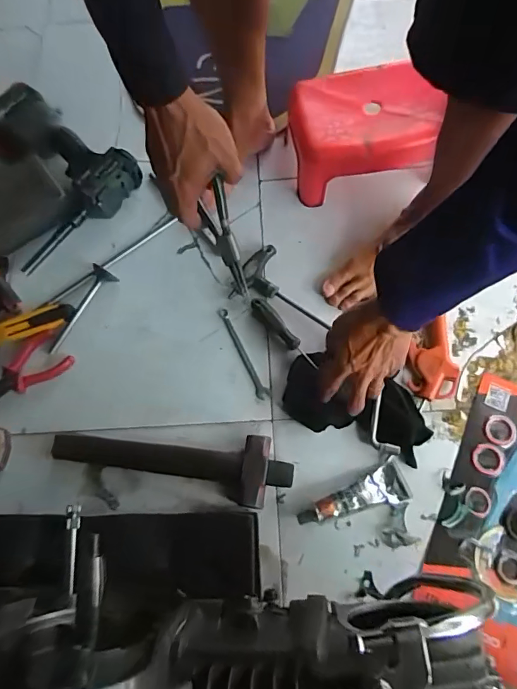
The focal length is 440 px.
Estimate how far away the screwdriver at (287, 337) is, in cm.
63.2
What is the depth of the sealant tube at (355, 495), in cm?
55.1
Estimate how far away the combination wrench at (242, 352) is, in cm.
64.1
